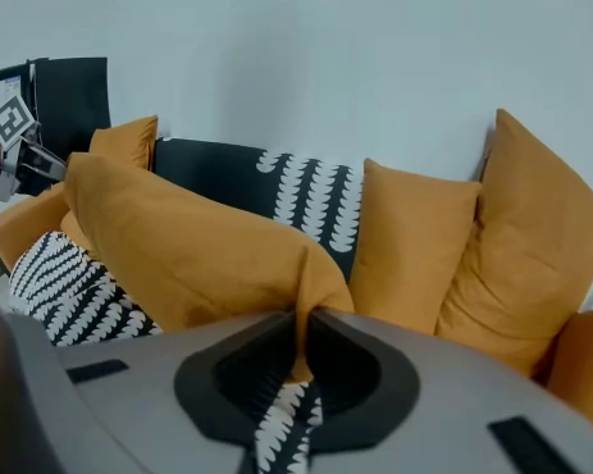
Question: Which one is closer to the lens, pixel (295,133) or pixel (405,68), in this image? Reply in plain English.
Answer: Pixel (405,68) is closer.

Question: Depth reading at pixel (327,105)? Reply in plain English.
Answer: Somewhere near 0.324 metres.

Question: What's the distance between pixel (464,128) and pixel (415,145)? Reply in plain English.
Answer: Roughly 0.100 metres.

Question: So is pixel (464,128) further from the camera than 0.1 metres, would you say? (Y/N)
Answer: Y

Question: What distance is pixel (415,145) from the camera at? Reply in plain English.
Answer: Estimated at 0.300 metres.

Question: How distant is pixel (405,68) from pixel (327,105)? Reply in plain English.
Answer: Roughly 0.163 metres in a straight line.

